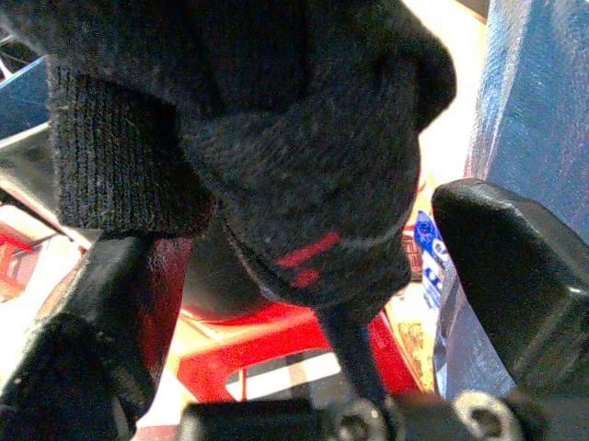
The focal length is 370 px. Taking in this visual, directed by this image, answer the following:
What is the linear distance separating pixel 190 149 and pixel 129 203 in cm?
1.6

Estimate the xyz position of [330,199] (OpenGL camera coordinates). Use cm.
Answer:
(0.6, 0.3, -6.1)

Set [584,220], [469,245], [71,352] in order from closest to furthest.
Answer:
1. [71,352]
2. [469,245]
3. [584,220]

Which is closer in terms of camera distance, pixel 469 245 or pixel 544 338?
pixel 544 338

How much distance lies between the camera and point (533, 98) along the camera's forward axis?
188mm

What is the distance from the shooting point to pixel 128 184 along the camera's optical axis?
6.6cm

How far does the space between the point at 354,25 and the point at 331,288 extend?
5.0cm

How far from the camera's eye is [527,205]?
0.240ft

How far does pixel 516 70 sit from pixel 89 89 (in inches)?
8.47

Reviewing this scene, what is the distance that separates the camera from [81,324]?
0.055 metres

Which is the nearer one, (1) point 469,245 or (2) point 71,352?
(2) point 71,352

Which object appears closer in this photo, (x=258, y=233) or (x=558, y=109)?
(x=258, y=233)

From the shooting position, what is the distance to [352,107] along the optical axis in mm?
56

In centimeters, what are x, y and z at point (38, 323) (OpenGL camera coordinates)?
(-3.8, -1.6, -5.5)

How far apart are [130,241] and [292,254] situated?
2.8cm

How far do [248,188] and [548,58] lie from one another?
0.178 m

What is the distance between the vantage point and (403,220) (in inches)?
2.96

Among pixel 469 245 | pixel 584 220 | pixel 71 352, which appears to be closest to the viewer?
pixel 71 352

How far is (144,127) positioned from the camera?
0.064 m

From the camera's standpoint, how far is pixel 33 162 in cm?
24.0

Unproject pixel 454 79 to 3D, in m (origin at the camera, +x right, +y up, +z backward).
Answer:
(0.029, 0.025, -0.068)

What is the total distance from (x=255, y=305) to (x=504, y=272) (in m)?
0.361

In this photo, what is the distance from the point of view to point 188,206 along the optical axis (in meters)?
0.073
